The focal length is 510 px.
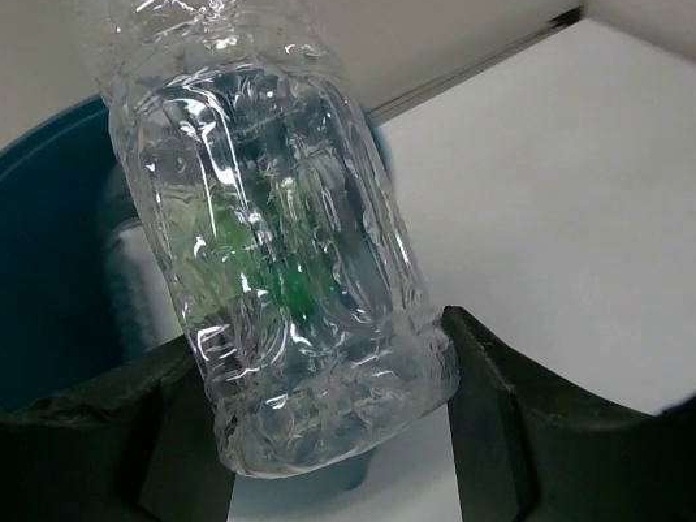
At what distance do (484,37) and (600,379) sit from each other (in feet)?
1.821

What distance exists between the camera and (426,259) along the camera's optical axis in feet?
1.799

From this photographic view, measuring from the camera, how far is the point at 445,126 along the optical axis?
681mm

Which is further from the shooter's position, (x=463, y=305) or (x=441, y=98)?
(x=441, y=98)

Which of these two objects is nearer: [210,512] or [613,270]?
[210,512]

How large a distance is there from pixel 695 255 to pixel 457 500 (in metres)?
0.341

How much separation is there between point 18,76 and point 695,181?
71.0cm

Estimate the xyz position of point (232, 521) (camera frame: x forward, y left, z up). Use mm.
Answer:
(416, 93, -210)

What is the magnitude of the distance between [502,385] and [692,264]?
513 mm

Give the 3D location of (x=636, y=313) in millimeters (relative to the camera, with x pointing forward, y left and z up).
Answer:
(467, -272, -49)

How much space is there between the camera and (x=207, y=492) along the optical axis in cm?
10.5

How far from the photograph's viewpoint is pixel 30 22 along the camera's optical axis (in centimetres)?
47.2

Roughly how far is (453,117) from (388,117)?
0.091 m

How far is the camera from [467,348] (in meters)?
0.106

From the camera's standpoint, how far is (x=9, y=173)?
30.6 cm

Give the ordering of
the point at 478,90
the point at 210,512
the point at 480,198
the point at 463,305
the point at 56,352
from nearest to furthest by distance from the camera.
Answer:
the point at 210,512, the point at 56,352, the point at 463,305, the point at 480,198, the point at 478,90

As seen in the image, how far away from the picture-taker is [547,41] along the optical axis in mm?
769

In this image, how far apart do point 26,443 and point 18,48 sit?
1.807 ft

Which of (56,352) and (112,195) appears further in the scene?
(112,195)

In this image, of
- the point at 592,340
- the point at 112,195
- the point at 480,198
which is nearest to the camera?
the point at 112,195

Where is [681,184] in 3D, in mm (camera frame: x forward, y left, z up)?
(553, -375, 86)

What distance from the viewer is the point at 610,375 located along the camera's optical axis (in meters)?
0.435

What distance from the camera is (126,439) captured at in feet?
0.235
